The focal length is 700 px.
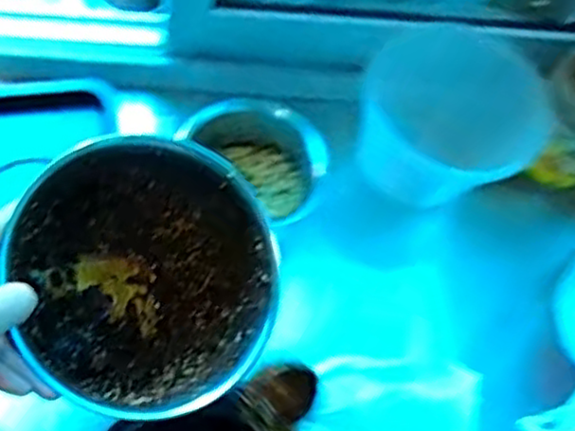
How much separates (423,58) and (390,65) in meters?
0.031

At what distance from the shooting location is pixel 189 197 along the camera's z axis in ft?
1.495

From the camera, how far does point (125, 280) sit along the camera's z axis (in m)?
0.478

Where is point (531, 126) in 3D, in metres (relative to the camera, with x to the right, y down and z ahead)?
(0.227, -0.080, 0.773)

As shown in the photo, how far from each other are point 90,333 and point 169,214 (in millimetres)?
96

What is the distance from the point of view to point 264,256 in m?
0.418

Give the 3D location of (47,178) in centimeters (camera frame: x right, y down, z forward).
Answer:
(-13.1, -2.1, 37.1)

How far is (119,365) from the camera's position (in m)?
0.453

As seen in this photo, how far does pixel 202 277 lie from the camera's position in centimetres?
47.2

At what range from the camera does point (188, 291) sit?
0.476m

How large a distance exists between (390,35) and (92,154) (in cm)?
42.6

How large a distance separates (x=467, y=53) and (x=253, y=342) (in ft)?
1.511

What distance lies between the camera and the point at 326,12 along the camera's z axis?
0.738m

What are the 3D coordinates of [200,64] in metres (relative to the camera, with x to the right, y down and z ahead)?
(-0.096, -0.155, 0.759)

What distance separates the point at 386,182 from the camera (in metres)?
0.760

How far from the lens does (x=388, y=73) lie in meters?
0.761
